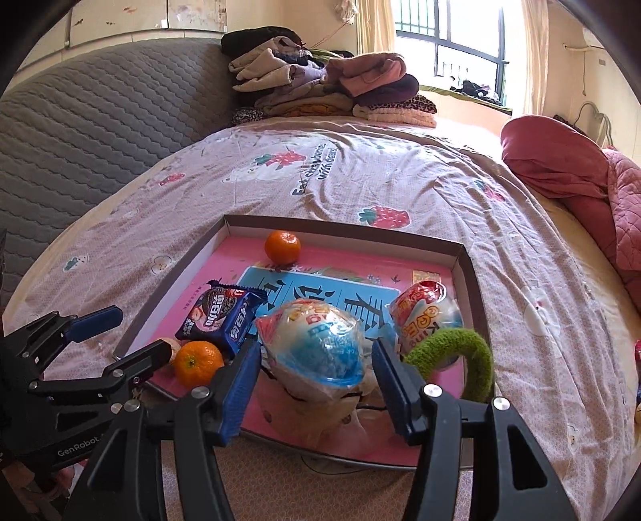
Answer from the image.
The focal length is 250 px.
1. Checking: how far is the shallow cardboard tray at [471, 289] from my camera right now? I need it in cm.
20.5
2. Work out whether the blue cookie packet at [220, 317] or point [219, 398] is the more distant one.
blue cookie packet at [220, 317]
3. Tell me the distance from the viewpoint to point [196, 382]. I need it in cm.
15.0
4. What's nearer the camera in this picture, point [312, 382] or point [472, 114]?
point [312, 382]
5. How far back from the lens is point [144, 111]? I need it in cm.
54.3
